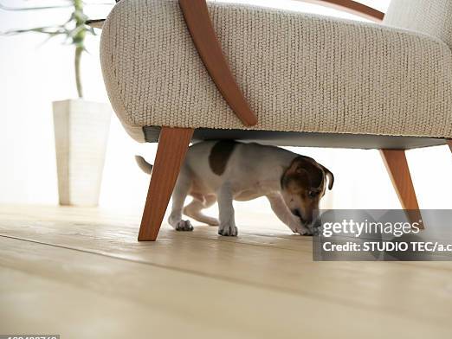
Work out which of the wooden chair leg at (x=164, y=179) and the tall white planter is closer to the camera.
The wooden chair leg
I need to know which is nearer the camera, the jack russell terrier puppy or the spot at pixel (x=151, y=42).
The spot at pixel (x=151, y=42)
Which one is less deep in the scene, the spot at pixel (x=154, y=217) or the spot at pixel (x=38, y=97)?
The spot at pixel (x=154, y=217)
